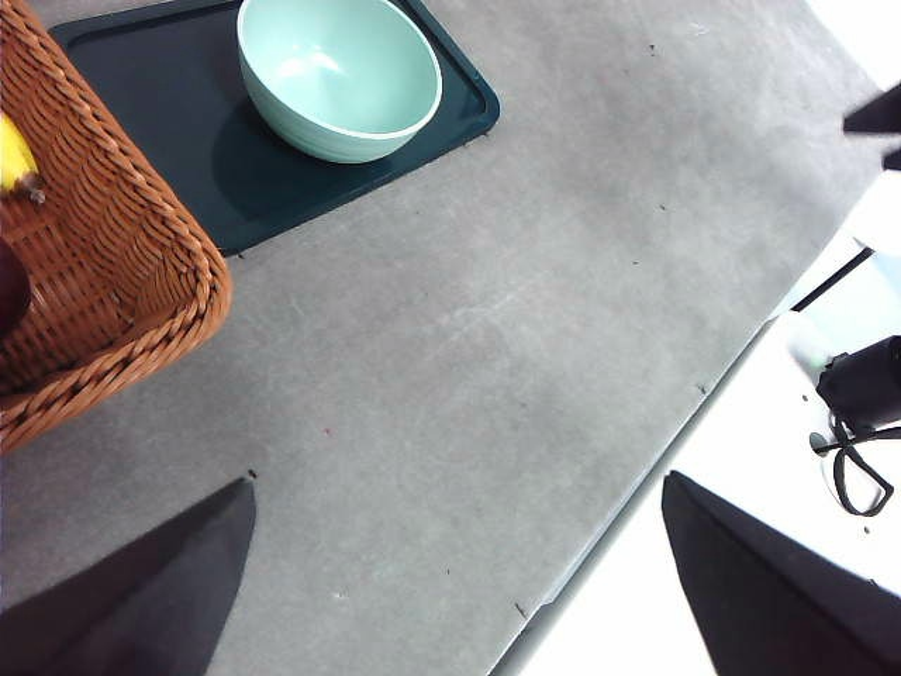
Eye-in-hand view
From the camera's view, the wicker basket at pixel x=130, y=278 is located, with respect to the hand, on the left.
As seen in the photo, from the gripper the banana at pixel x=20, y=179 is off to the left.
